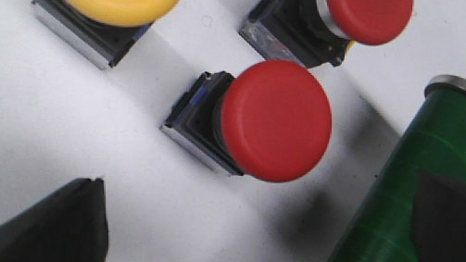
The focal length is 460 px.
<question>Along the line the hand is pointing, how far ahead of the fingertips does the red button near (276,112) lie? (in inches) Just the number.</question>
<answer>1.4</answer>
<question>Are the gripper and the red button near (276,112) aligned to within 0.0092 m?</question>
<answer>No.</answer>
